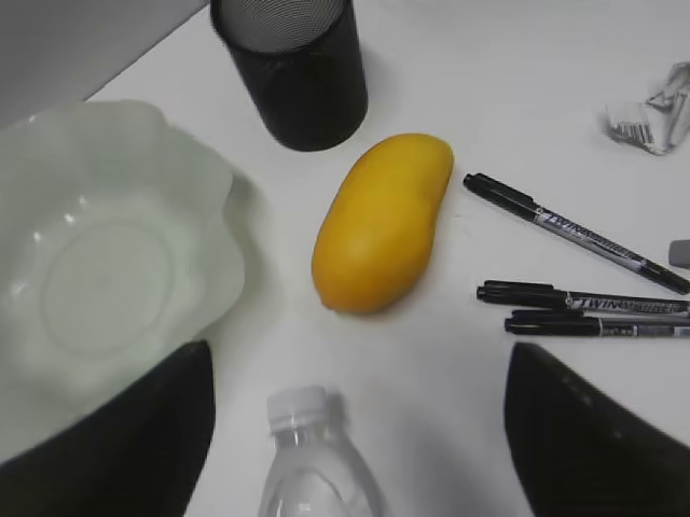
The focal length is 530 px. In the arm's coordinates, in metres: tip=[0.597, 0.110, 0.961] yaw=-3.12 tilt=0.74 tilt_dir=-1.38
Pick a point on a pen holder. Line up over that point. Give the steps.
Pen holder: at (290, 70)
Where the gripper would land: (401, 420)
Gap right in the image ≈ -0.052 m
Gap up in the image ≈ 0.179 m
Image right, in the arm's axes = (cos(yaw), sin(yaw)) = (cos(-3.12), sin(-3.12)) = (-1.000, -0.022)
Image up, in the arm's axes = (-sin(yaw), cos(yaw)) = (0.022, -1.000)
Move = gap right × image right + gap up × image up = -0.052 × (-1.000, -0.022) + 0.179 × (0.022, -1.000) = (0.056, -0.178) m
New position = tip + move = (0.597, 0.110) + (0.056, -0.178) = (0.653, -0.068) m
Length of the move = √(0.056² + (-0.178)²) = 0.187 m
Lined up before moving (within 0.02 m)? 0.187 ≥ 0.02, so no
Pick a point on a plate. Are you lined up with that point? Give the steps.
Plate: at (109, 259)
Where the gripper would land: (401, 420)
Gap right in the image ≈ -0.195 m
Gap up in the image ≈ 0.103 m
Image right, in the arm's axes = (cos(yaw), sin(yaw)) = (cos(-3.12), sin(-3.12)) = (-1.000, -0.022)
Image up, in the arm's axes = (-sin(yaw), cos(yaw)) = (0.022, -1.000)
Move = gap right × image right + gap up × image up = -0.195 × (-1.000, -0.022) + 0.103 × (0.022, -1.000) = (0.197, -0.099) m
New position = tip + move = (0.597, 0.110) + (0.197, -0.099) = (0.794, 0.011) m
Length of the move = √(0.197² + (-0.099)²) = 0.220 m
Lined up (within 0.02 m)? 0.220 ≥ 0.02, so no
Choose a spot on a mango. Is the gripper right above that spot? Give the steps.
Mango: at (383, 221)
Where the gripper would land: (401, 420)
Gap right in the image ≈ -0.005 m
Gap up in the image ≈ 0.099 m
Image right, in the arm's axes = (cos(yaw), sin(yaw)) = (cos(-3.12), sin(-3.12)) = (-1.000, -0.022)
Image up, in the arm's axes = (-sin(yaw), cos(yaw)) = (0.022, -1.000)
Move = gap right × image right + gap up × image up = -0.005 × (-1.000, -0.022) + 0.099 × (0.022, -1.000) = (0.007, -0.099) m
New position = tip + move = (0.597, 0.110) + (0.007, -0.099) = (0.604, 0.011) m
Length of the move = √(0.007² + (-0.099)²) = 0.099 m
Lined up (within 0.02 m)? 0.099 ≥ 0.02, so no
